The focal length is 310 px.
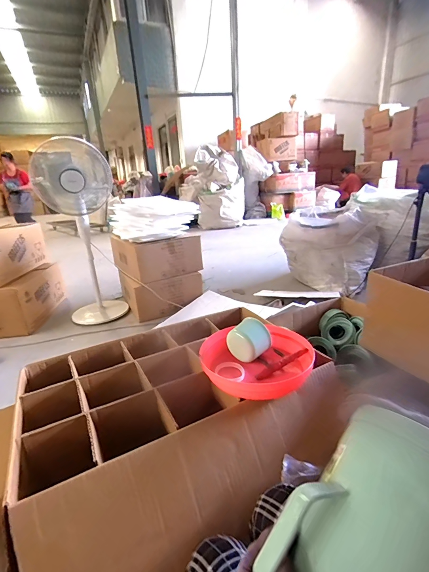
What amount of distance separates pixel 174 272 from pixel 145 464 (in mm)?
1789

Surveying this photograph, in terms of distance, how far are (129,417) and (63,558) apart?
8.44 inches

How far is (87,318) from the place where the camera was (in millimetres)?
2118

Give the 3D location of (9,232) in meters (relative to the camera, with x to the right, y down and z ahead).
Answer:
(-1.405, -0.368, 2.098)

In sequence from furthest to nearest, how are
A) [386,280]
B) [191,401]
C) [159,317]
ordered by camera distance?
[159,317]
[386,280]
[191,401]

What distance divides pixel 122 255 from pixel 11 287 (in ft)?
2.378

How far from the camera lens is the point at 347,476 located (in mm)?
299

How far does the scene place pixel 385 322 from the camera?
3.087 ft

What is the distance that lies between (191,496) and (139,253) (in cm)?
172.3

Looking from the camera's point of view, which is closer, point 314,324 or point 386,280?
point 386,280

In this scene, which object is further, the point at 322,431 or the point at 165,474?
the point at 322,431

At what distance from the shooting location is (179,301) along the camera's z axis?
228.0cm

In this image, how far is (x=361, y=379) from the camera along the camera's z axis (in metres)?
1.064

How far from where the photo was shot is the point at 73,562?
39.4 cm

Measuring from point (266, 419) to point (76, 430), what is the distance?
13.43 inches

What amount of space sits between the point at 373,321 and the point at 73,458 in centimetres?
91.5

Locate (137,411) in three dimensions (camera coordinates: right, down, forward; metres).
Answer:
(-0.147, 0.240, 0.586)

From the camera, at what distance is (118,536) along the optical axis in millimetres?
423

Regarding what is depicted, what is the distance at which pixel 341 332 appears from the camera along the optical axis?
1312 mm

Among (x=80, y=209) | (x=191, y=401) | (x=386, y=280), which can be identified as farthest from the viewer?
(x=80, y=209)

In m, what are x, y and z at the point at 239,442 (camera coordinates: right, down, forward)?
(0.043, 0.269, 0.526)

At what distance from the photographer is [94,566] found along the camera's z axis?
0.401 m

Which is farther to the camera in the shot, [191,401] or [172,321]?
[172,321]
